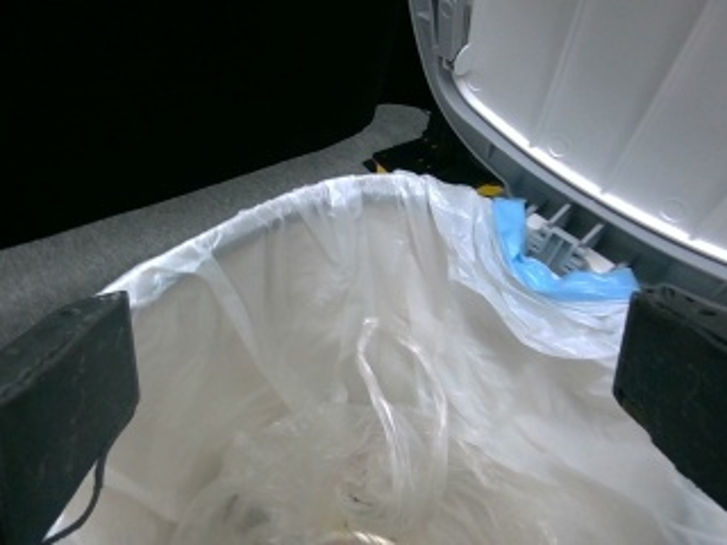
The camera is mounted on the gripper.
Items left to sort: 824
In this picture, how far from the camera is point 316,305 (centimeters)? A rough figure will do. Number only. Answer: 24
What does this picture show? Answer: It shows a close view into an open, plastic-lined bin with clear plastic inside, seen between two dark gripper fingers.
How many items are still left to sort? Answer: There are 824 items left to sort.
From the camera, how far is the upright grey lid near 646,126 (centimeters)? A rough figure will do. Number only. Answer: 16
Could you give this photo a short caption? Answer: A gripper's view into an open bin with a plastic liner.
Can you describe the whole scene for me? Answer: An open bin lined with a translucent white plastic bag sits between two dark gripper fingers, with clear crumpled plastic inside it. A pale lid with a grey rim stands open at the upper right, and a piece of bright blue material lies by the bin's edge. Behind the bin are a grey floor and a large black area.
